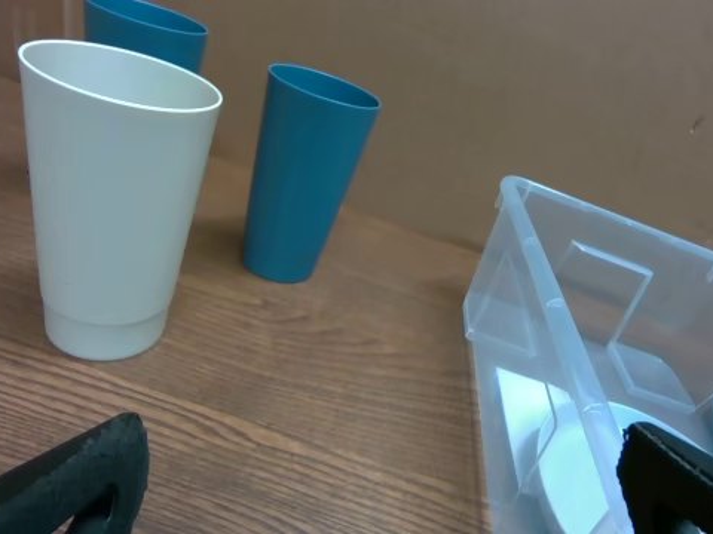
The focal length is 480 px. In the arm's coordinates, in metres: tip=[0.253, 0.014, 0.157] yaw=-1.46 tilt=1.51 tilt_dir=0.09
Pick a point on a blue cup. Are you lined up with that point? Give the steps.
Blue cup: pixel (318, 117)
Going straight down, the gripper lands: below the image
Gap right in the image ≈ -0.048 m
Gap up in the image ≈ 0.281 m
Image right, in the arm's axes = (cos(yaw), sin(yaw)) = (cos(-1.46), sin(-1.46)) = (0.111, -0.994)
Image up, in the arm's axes = (-sin(yaw), cos(yaw)) = (0.994, 0.111)
Move = gap right × image right + gap up × image up = -0.048 × (0.111, -0.994) + 0.281 × (0.994, 0.111) = (0.274, 0.079) m
Goal = tip + move = (0.253, 0.014) + (0.274, 0.079) = (0.527, 0.093) m
Distance to move = √(0.274² + 0.079²) = 0.285 m
Lined up (within 0.02 m)? 0.285 ≥ 0.02, so no
